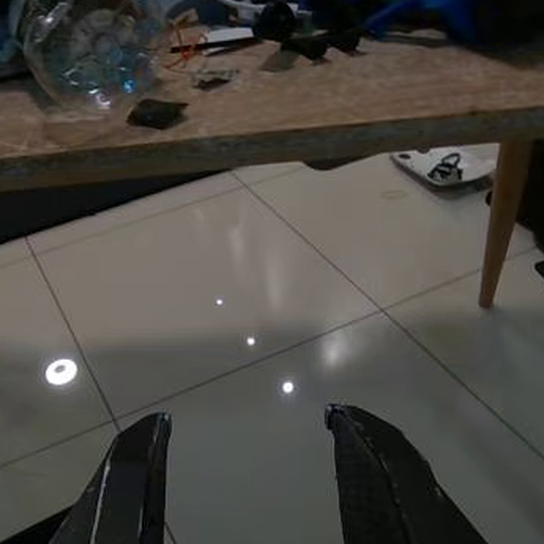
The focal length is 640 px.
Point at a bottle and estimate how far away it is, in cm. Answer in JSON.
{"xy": [87, 29], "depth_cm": 33.3}
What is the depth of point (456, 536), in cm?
7.3
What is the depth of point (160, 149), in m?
0.31
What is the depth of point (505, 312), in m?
1.19
